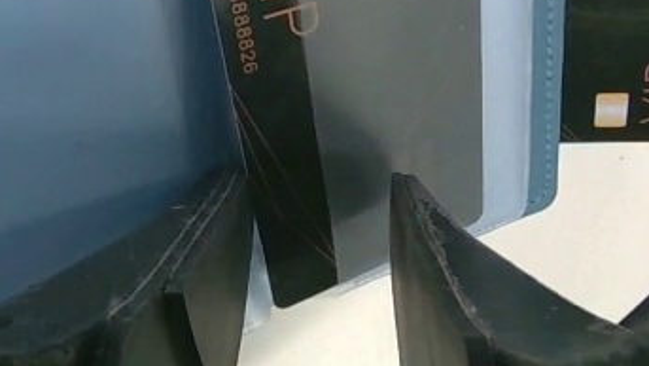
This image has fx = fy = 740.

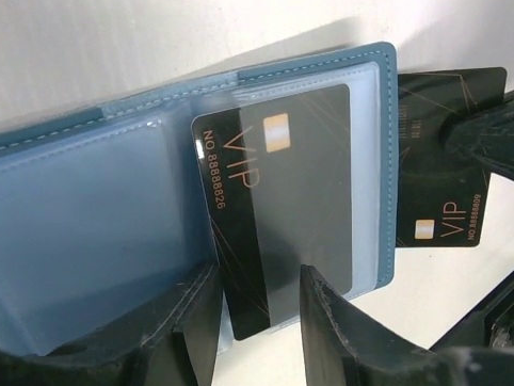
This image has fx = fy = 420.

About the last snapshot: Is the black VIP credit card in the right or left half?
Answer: right
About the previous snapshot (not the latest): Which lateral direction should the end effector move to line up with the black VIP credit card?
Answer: right
